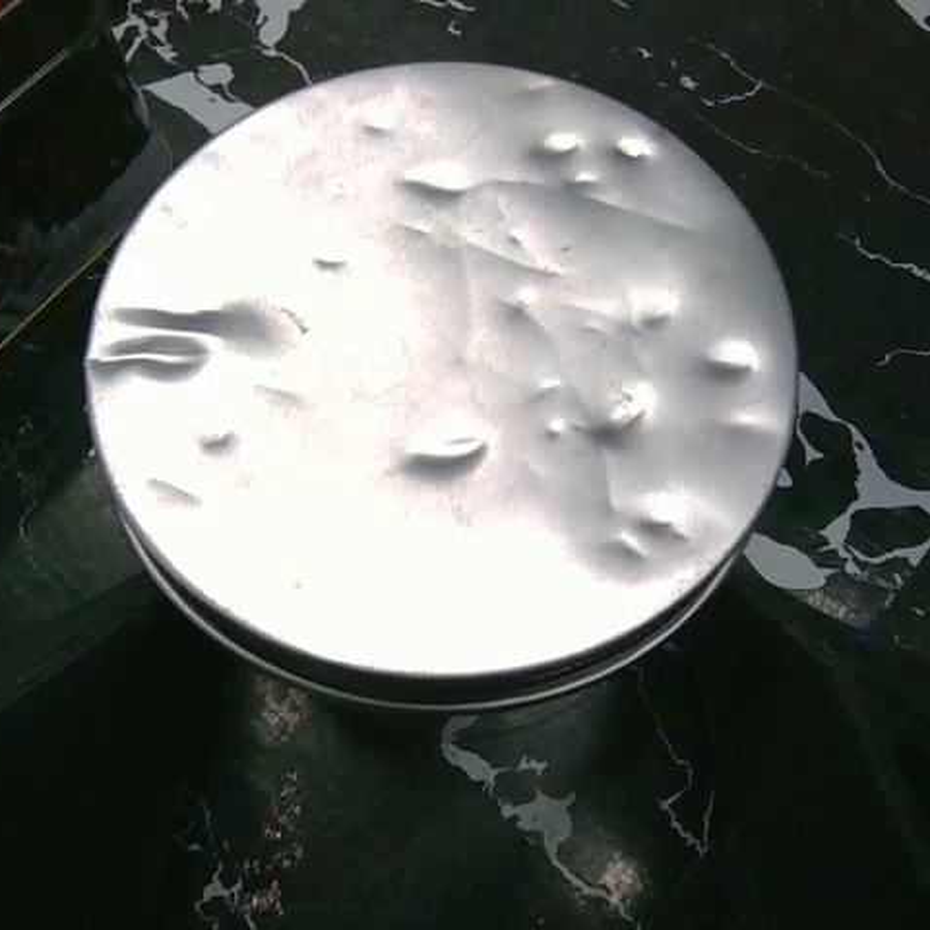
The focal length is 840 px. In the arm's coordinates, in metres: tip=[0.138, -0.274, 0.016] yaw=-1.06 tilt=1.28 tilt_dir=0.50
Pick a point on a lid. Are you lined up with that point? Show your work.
Lid: pixel (444, 343)
Going straight down, the gripper lands at: (453, 572)
Offset right in the image ~ -0.002 m
Offset up in the image ~ 0.008 m
Image right, in the arm's axes = (cos(yaw), sin(yaw)) = (cos(-1.06), sin(-1.06)) = (0.489, -0.872)
Image up, in the arm's axes = (-sin(yaw), cos(yaw)) = (0.872, 0.489)
Move = offset right * image right + offset up * image up = -0.002 * (0.489, -0.872) + 0.008 * (0.872, 0.489) = (0.006, 0.006) m
Goal = tip + move = (0.138, -0.274) + (0.006, 0.006) = (0.144, -0.268) m
Distance to move = sqrt(0.006**2 + 0.006**2) = 0.008 m
Lined up (within 0.02 m)? 0.008 < 0.02, so yes
